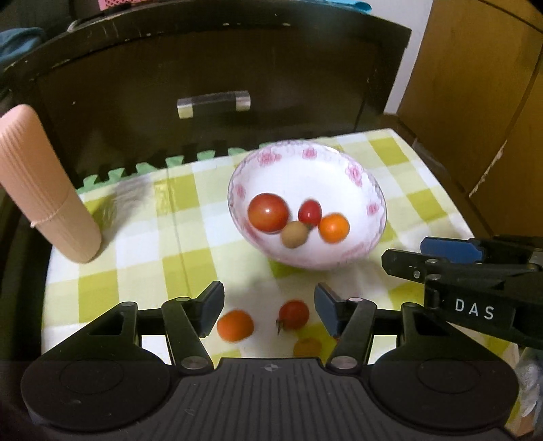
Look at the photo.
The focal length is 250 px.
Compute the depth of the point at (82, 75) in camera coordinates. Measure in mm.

approx. 192 mm

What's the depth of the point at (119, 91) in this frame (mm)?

approx. 231 mm

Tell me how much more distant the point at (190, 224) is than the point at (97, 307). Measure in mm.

approx. 69 mm

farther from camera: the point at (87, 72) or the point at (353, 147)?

the point at (353, 147)

